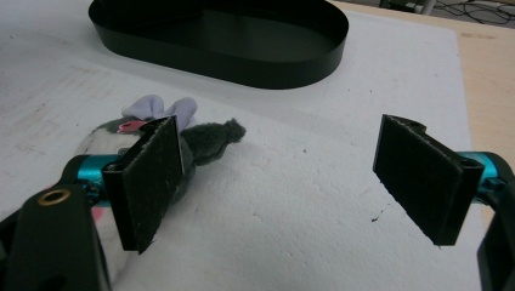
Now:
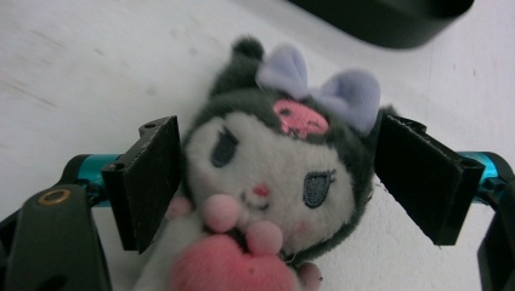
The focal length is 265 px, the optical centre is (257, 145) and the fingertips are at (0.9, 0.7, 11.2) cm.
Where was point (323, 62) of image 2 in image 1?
[224, 107]
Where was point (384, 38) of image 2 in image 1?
[280, 83]
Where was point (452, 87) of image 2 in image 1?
[344, 105]
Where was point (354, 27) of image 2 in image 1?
[251, 80]
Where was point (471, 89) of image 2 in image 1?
[366, 103]
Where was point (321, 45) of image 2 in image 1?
[224, 96]
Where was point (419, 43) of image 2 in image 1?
[315, 80]
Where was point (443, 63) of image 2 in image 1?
[338, 89]
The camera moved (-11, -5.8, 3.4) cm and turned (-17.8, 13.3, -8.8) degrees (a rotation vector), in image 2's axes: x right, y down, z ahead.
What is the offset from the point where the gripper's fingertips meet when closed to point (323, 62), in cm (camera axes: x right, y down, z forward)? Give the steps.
In image 1: (224, 107)
Lens distortion: small
With the camera's turn undone = (224, 107) rotated by (17.8, -13.3, 8.8) degrees = (165, 0)
Shift in x = 165 − 323 = -158 px
Pixels from centre = 165 − 257 = -92 px
Depth = (focal length × move right − pixels from centre × move ahead) / shift = (265 × (-11) − (-92) × 3.4) / (-158) = (-2915 − (-312.8)) / (-158) = -2602.2 / (-158) = 16.5 cm
Right of the camera = (x − centre x) × depth / focal length = (323 − 257) × 16.5 / 265 = 4.1 cm
Down from the camera = (y − centre y) × depth / focal length = (62 − 145) × 16.5 / 265 = -5.2 cm
Offset = (right, down, depth) − fingertips = (4.1, -5.2, 16.5) − (0.9, 0.7, 11.2) = (3.2, -5.9, 5.3) cm
Would the fingertips close on that exact spot? no
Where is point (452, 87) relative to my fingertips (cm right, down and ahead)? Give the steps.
In image 1: (344, 105)
Lens distortion: small
With the camera's turn undone = (344, 105) rotated by (17.8, -13.3, 8.8) degrees = (296, 29)
Shift in x = 296 − 452 = -156 px
Pixels from centre = 296 − 257 = 39 px
Depth = (focal length × move right − pixels from centre × move ahead) / shift = (265 × (-11) − 39 × 3.4) / (-156) = (-2915 − 132.6) / (-156) = -3047.6 / (-156) = 19.5 cm
Right of the camera ≈ 14.5 cm
Down from the camera ≈ -4.3 cm
Offset = (right, down, depth) − fingertips = (14.5, -4.3, 19.5) − (0.9, 0.7, 11.2) = (13.6, -5.0, 8.3) cm
Would the fingertips close on that exact spot? no
